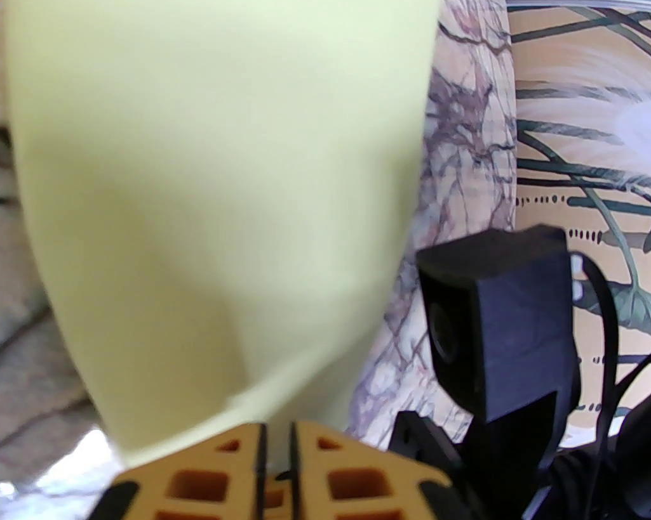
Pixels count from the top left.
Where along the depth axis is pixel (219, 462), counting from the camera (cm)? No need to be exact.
7
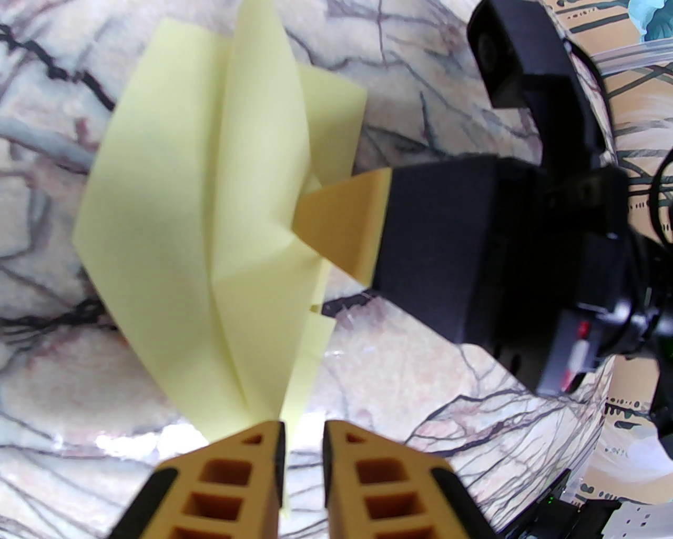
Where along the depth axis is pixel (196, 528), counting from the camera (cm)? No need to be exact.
4
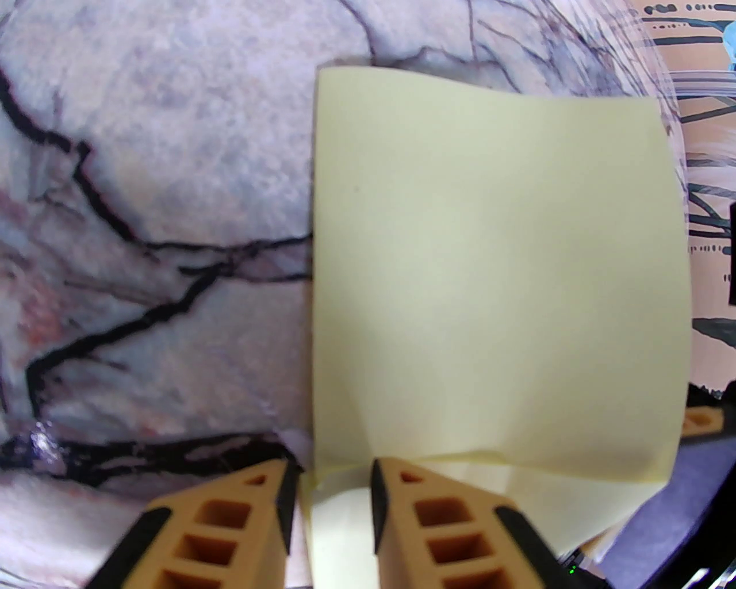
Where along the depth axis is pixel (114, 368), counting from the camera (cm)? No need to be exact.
7
